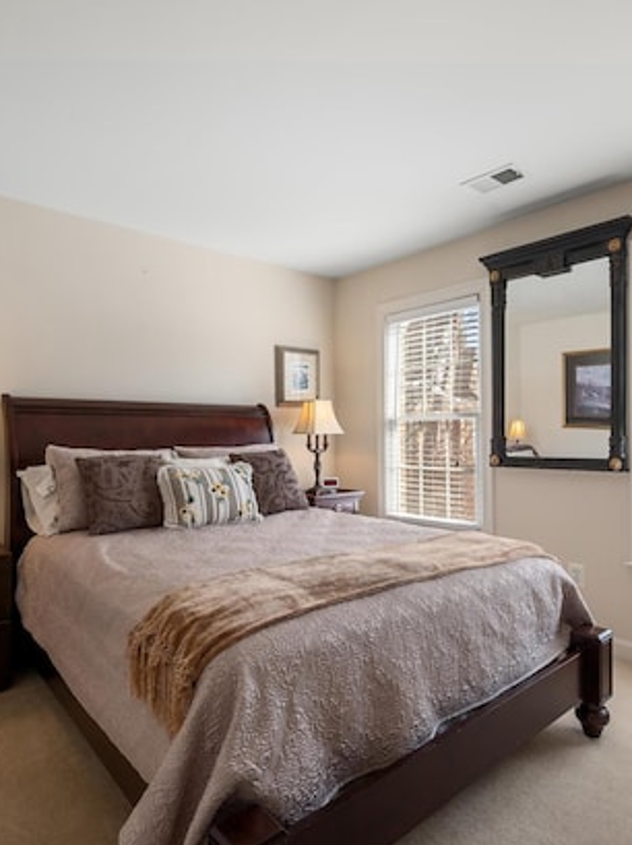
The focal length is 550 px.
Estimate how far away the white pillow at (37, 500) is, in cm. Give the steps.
Edges: (33, 465), (47, 536)
Actual size ≈ 37.6 cm
Size in the image = sqrt((47 - 33)^2 + (536 - 465)^2) = 72 px
Depth = focal length * actual size / size in the image = 550 * 37.6 / 72 = 287.2 cm
